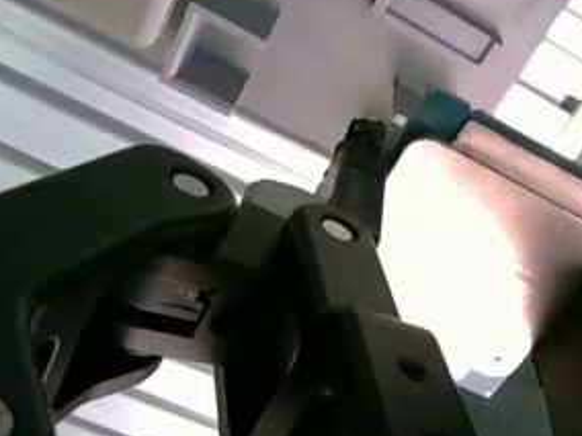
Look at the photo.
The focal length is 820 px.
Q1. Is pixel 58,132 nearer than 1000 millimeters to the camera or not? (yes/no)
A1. yes

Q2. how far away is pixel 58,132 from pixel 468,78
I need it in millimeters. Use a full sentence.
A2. Taking depth into account, pixel 468,78 and pixel 58,132 are 203 millimeters apart.

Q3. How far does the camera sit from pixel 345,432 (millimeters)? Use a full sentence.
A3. From the viewpoint of this photo, pixel 345,432 is 81 millimeters away.

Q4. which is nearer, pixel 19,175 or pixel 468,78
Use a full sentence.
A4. In this photo, of pixel 19,175 and pixel 468,78, the one closer to the camera is pixel 468,78.

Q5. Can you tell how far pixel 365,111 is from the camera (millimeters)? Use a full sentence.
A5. The distance from the camera to pixel 365,111 is 393 millimeters.

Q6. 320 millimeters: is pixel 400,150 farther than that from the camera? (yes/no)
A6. no

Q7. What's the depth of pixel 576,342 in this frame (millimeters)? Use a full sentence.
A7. The depth of pixel 576,342 is 137 millimeters.

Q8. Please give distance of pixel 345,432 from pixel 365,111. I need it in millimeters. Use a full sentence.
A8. The vector from pixel 345,432 to pixel 365,111 has a length of 321 millimeters.

